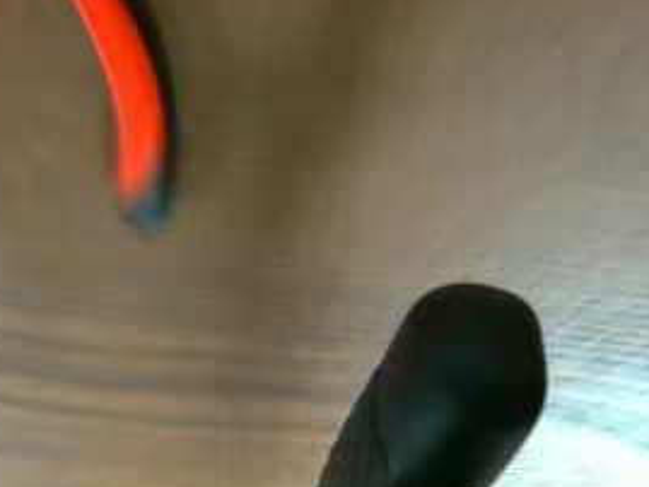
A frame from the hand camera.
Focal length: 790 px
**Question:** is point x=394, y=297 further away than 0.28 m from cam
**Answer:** no

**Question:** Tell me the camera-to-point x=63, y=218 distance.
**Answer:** ~0.182 m

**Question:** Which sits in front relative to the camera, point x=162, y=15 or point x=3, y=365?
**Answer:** point x=162, y=15

